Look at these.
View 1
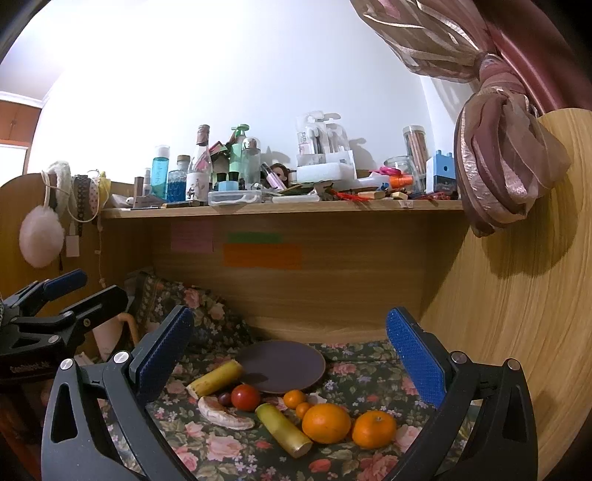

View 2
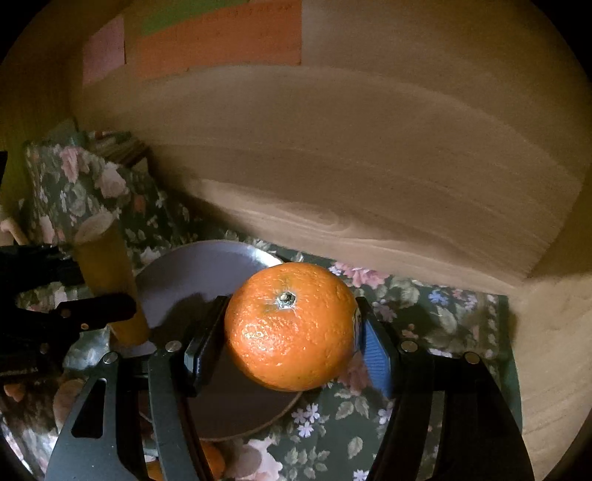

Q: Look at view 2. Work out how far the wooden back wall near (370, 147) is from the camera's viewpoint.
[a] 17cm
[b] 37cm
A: [a] 17cm
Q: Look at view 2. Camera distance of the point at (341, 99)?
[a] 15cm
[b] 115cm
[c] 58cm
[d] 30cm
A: [a] 15cm
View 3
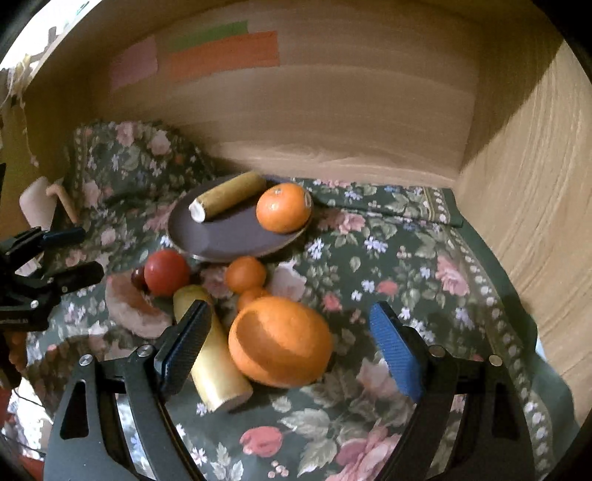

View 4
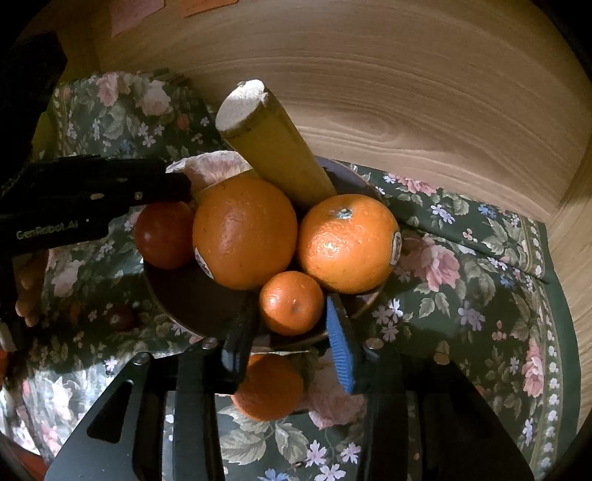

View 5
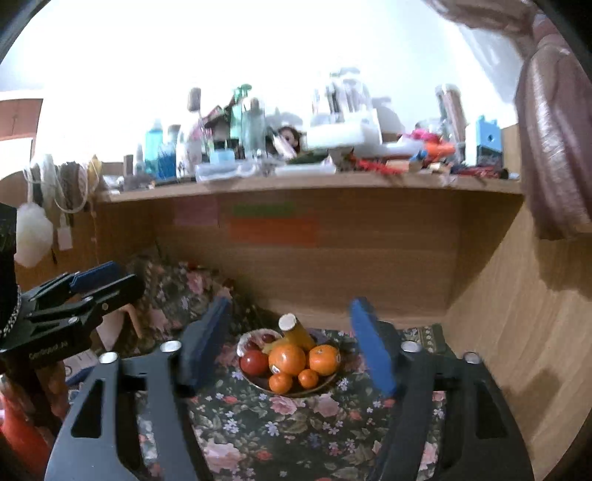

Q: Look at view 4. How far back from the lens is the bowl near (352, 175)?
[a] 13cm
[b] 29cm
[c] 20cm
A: [c] 20cm
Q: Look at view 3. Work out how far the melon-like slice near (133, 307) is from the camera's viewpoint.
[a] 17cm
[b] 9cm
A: [a] 17cm
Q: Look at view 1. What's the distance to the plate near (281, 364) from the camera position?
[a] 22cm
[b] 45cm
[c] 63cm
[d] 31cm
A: [b] 45cm
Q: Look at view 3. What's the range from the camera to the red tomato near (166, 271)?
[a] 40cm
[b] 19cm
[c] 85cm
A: [b] 19cm
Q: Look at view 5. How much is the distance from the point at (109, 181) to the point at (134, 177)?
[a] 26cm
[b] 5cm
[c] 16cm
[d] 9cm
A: [d] 9cm
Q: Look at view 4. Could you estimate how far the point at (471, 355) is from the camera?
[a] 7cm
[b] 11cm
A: [b] 11cm
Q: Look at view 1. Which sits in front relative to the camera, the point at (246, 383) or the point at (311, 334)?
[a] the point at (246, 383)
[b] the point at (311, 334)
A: [a] the point at (246, 383)
